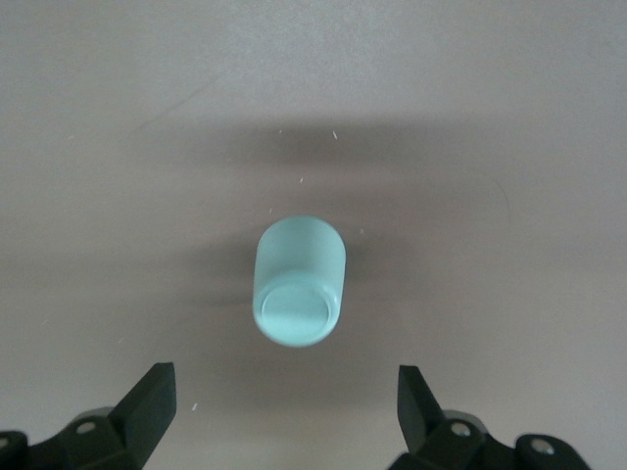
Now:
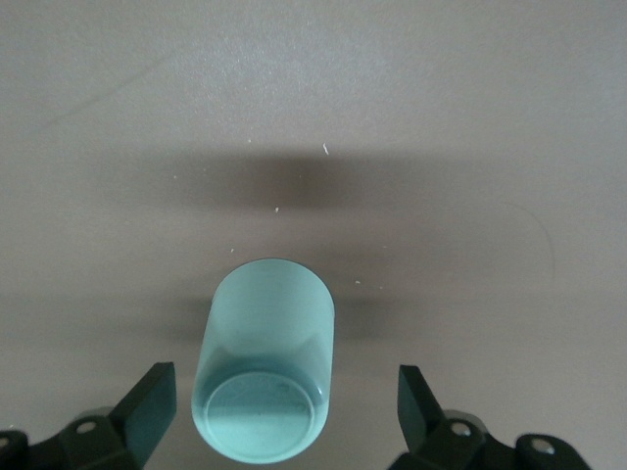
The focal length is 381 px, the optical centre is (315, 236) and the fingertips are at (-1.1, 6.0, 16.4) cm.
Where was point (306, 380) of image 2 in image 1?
[325, 290]
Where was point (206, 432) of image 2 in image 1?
[262, 323]
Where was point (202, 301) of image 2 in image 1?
[249, 249]
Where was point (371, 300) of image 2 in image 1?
[374, 246]
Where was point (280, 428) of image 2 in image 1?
[309, 321]
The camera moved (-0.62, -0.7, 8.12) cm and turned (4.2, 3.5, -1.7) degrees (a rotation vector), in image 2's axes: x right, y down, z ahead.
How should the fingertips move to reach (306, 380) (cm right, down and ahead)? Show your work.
In image 1: (325, 290)
Lens distortion: small
With the camera's turn undone = (325, 290) rotated by (-4.2, -3.5, 1.7) degrees = (300, 319)
Parallax in y = 319 − 380 = -61 px
Pixels from centre = 319 − 236 = 83 px
Depth = (focal length × move down − pixels from centre × move ahead) ÷ parallax = (381 × (-0.7) − 83 × 8.12) ÷ (-61) = (-266.7 − 673.96) ÷ (-61) = -940.66 ÷ (-61) = 15.4 cm
Right of the camera = (x − centre x) × depth ÷ focal length = (306 − 315) × 15.4 ÷ 381 = -0.4 cm
Down from the camera = (y − centre y) × depth ÷ focal length = (380 − 236) × 15.4 ÷ 381 = 5.8 cm
From the fingertips = (right, down, depth) − fingertips = (-0.4, 5.8, 15.4) − (-1.1, 6.0, 16.4) = (0.7, -0.2, -1.0) cm
If I closed now, would that point be between the fingertips? yes
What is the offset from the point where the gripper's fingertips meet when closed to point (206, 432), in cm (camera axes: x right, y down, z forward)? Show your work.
In image 1: (262, 323)
Lens distortion: small
With the camera's turn undone = (262, 323) rotated by (-4.2, -3.5, 1.7) degrees = (234, 352)
Parallax in y = 352 − 432 = -80 px
Pixels from centre = 352 − 236 = 116 px
Depth = (focal length × move down − pixels from centre × move ahead) ÷ parallax = (381 × (-0.7) − 116 × 8.12) ÷ (-80) = (-266.7 − 941.92) ÷ (-80) = -1208.62 ÷ (-80) = 15.1 cm
Right of the camera ≈ -4.4 cm
Down from the camera ≈ 7.9 cm
From the fingertips = (right, down, depth) − fingertips = (-4.4, 7.9, 15.1) − (-1.1, 6.0, 16.4) = (-3.3, 1.9, -1.3) cm
If I closed now, would that point be between the fingertips? maybe
